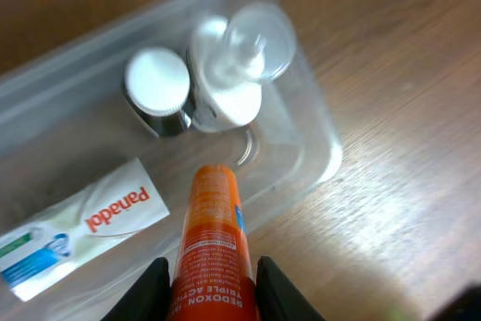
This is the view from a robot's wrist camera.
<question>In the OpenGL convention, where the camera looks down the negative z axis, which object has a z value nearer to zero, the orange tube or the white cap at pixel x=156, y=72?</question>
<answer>the orange tube</answer>
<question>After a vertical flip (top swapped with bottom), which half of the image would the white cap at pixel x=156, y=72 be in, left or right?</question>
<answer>left</answer>
